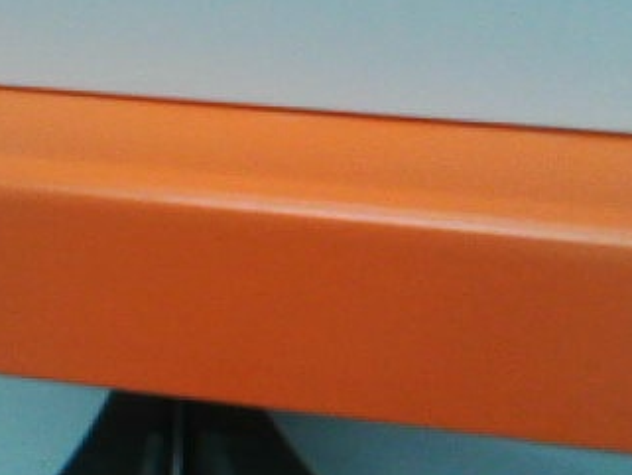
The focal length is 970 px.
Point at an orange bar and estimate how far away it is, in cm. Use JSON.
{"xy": [180, 259], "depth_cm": 8.6}
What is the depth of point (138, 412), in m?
0.10
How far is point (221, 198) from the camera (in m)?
0.08
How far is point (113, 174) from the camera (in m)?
0.09
